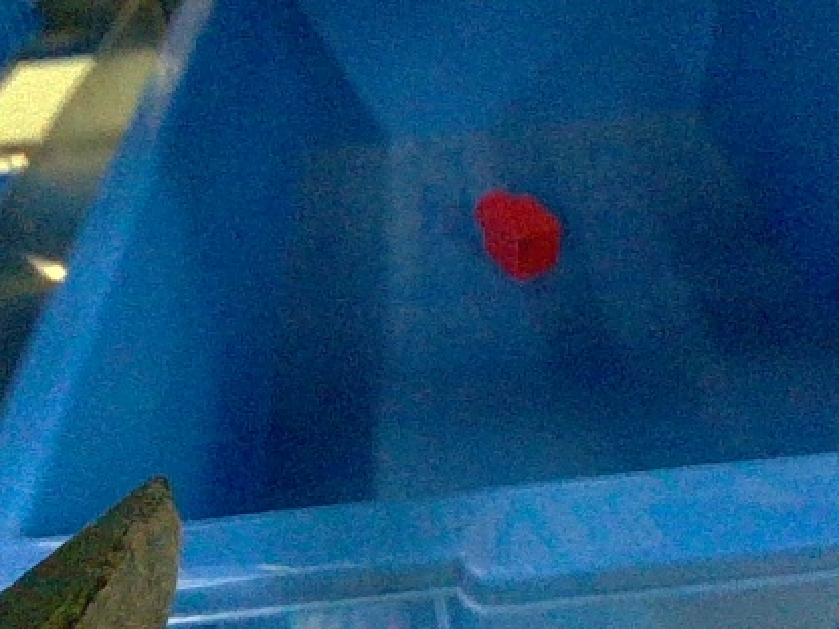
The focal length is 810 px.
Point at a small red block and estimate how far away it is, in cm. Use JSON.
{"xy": [520, 229], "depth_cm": 49.0}
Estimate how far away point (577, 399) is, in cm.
43.4
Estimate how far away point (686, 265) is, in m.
0.50
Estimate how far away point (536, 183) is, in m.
0.58
